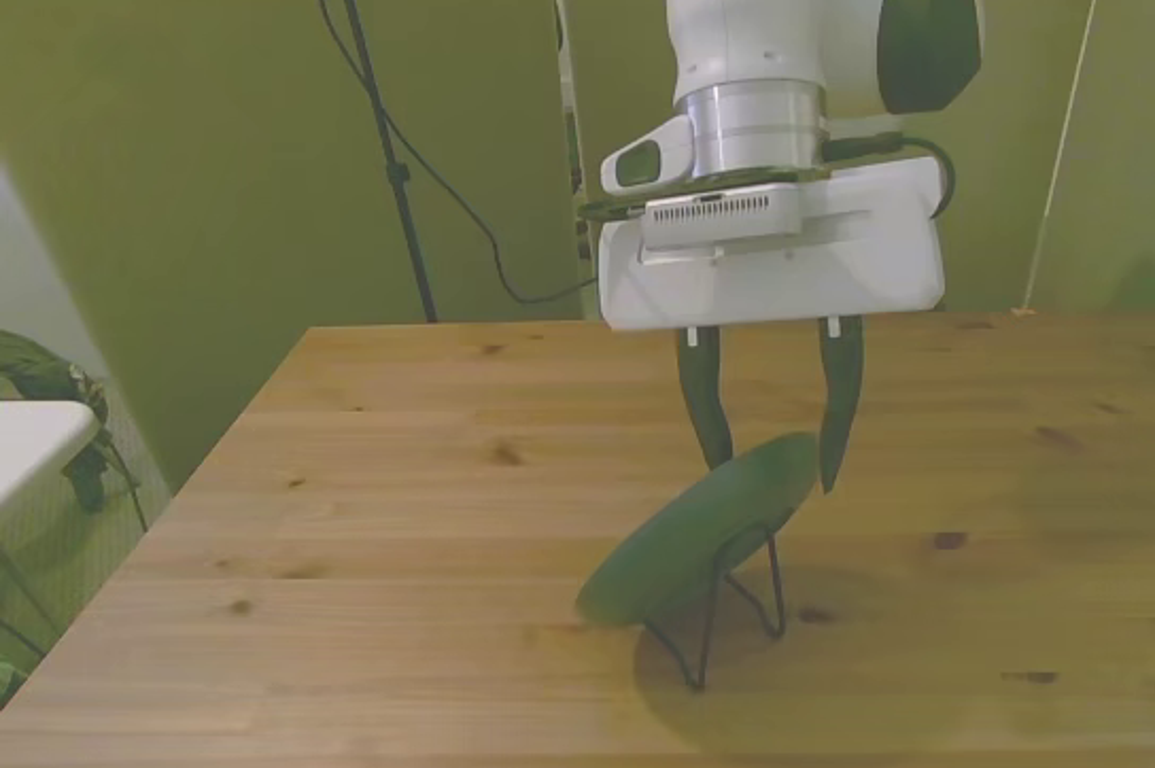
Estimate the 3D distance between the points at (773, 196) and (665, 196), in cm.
6.3
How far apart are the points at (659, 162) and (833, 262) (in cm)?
11.2
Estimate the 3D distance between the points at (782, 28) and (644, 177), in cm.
10.7
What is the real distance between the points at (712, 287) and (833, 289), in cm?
7.0
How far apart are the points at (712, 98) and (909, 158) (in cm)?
10.8
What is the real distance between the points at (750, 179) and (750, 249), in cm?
3.9
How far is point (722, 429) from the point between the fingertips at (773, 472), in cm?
4.2
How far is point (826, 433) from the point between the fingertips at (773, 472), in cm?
4.5
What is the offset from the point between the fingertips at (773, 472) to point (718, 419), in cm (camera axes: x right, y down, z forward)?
-3.2, -3.0, 1.4
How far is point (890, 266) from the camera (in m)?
0.427
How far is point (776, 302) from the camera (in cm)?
45.5
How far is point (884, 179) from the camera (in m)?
0.425
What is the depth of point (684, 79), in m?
0.448
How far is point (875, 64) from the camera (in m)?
0.492
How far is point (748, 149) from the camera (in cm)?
43.0
